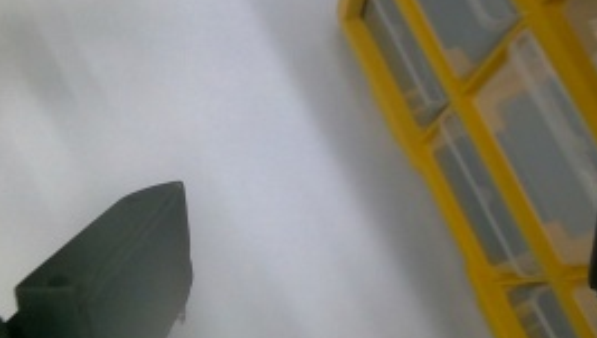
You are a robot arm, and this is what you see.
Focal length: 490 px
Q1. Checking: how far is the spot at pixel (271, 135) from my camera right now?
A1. ~403 millimeters.

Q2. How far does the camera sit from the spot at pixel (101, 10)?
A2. ~427 millimeters.

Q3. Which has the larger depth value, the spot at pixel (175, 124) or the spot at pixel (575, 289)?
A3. The spot at pixel (175, 124).

